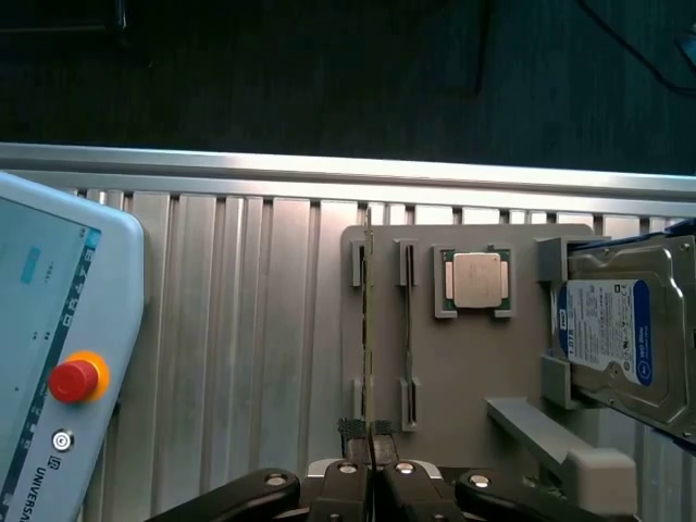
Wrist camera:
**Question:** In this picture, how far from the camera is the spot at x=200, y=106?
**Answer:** 122.7 centimetres

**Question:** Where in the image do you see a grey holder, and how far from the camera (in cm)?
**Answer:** x=456, y=369, 34.6 centimetres

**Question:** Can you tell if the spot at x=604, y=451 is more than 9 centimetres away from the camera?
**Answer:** yes

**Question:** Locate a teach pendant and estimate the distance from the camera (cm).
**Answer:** x=54, y=326, 32.0 centimetres

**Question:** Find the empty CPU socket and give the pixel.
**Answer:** not in frame

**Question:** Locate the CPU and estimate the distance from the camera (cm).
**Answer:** x=479, y=282, 33.6 centimetres

